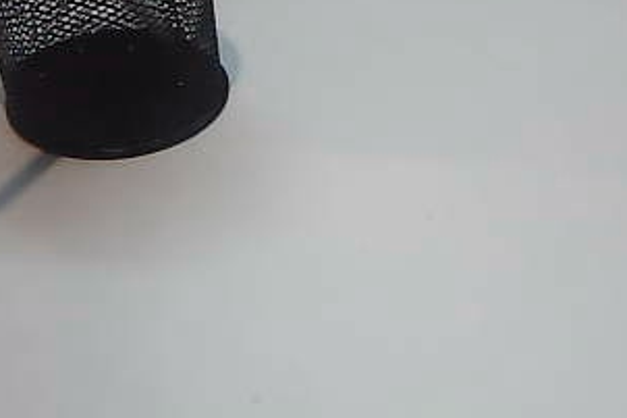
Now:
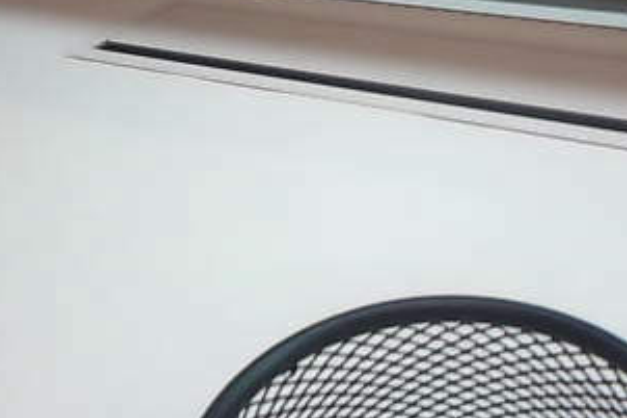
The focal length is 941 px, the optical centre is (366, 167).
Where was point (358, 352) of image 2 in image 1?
out of view
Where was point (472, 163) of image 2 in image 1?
out of view
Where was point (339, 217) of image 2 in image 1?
out of view
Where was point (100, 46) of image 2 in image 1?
out of view
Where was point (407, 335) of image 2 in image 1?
out of view
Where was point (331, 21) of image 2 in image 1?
out of view
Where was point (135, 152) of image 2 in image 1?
out of view
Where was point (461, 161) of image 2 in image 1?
out of view
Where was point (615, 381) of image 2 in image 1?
out of view
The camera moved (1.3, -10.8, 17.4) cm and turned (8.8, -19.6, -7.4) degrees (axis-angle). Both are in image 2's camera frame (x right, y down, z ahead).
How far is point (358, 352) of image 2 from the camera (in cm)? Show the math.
Same point in image 1: out of view, so can't triangulate
Estimated depth ≈ 19.6 cm
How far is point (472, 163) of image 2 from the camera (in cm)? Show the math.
Same point in image 1: out of view, so can't triangulate
Estimated depth ≈ 45.2 cm
